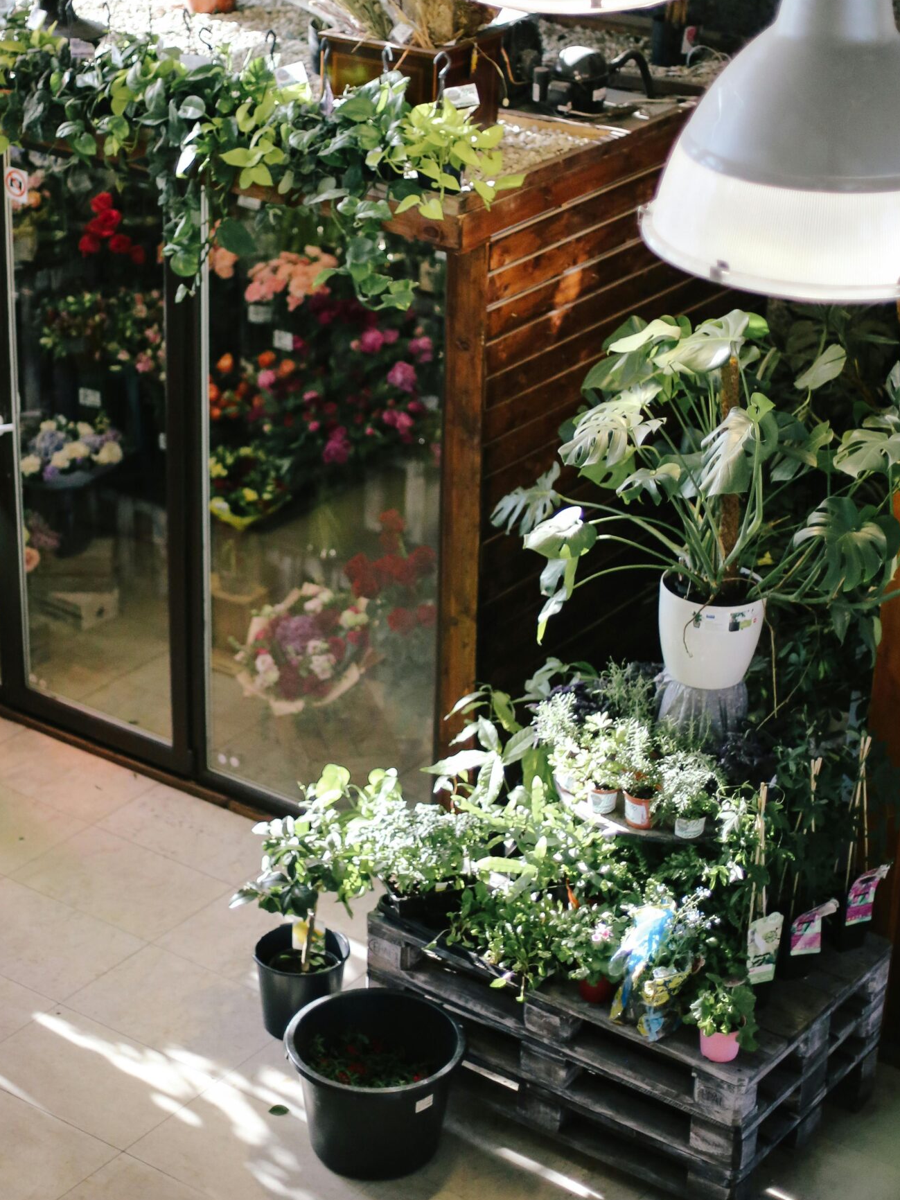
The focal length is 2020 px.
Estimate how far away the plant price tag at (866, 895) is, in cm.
480.5
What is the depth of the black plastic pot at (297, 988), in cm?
510.2
